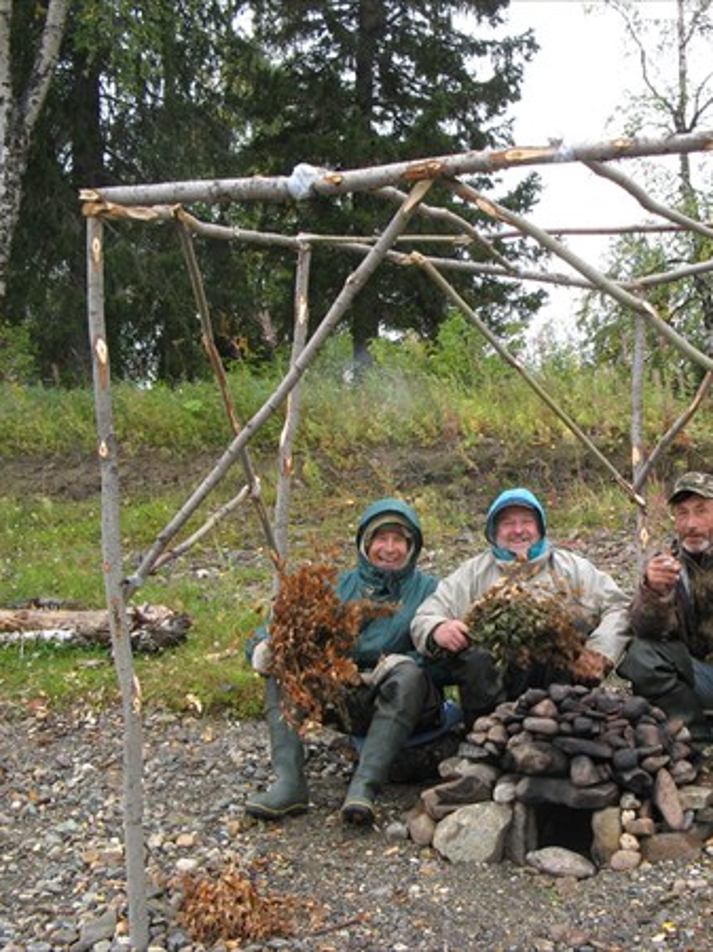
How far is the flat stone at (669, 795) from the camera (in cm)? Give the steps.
Edges: (659, 769), (678, 830)
Actual size ≈ 26.4 cm
Size in pixels = √((678 - 659)² + (830 - 769)²) = 64 px
Focal length ≈ 1040 px
Depth = focal length · actual size / size in pixels = 1040 · 26.4 / 64 = 429.0 cm
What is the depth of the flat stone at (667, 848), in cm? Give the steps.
Edges: (642, 849), (700, 845)
Actual size ≈ 23.2 cm
Size in pixels = √((700 - 642)² + (849 - 845)²) = 58 px
Depth = focal length · actual size / size in pixels = 1040 · 23.2 / 58 = 416.0 cm
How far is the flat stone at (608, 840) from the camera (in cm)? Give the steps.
Edges: (604, 808), (605, 865)
Actual size ≈ 23.2 cm
Size in pixels = √((605 - 604)² + (865 - 808)²) = 57 px
Depth = focal length · actual size / size in pixels = 1040 · 23.2 / 57 = 423.3 cm
